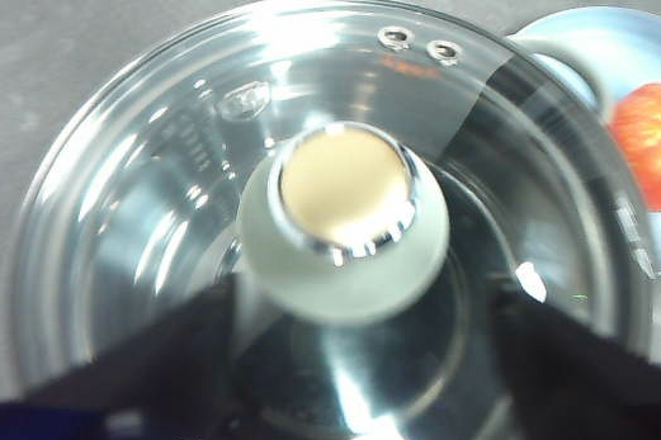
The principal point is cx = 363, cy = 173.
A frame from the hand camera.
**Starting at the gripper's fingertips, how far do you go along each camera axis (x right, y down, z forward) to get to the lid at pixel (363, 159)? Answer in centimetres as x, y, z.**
(0.0, -3.1, 4.1)

